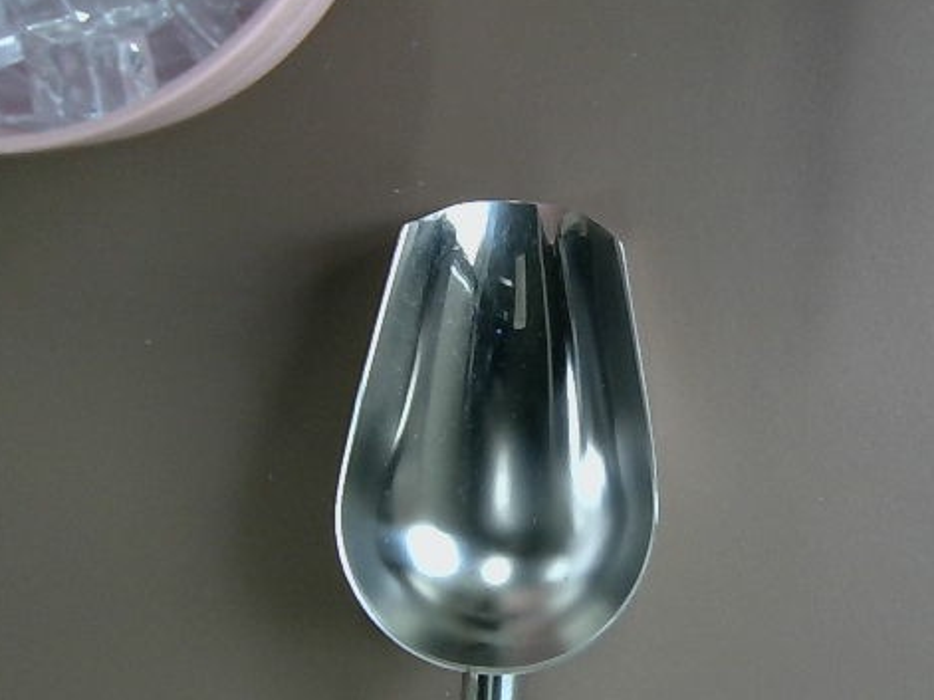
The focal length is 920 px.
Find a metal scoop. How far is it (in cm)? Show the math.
Location: (498, 506)
Edges: (335, 512), (637, 579)
Apparent size = sqrt((637 - 335)^2 + (579 - 512)^2) = 309 px
Actual size ≈ 9.4 cm
Distance = focal length * actual size / apparent size = 920 * 9.4 / 309 = 28.0 cm
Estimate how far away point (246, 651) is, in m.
0.33
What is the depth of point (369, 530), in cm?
28.3
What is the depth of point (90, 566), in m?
0.32
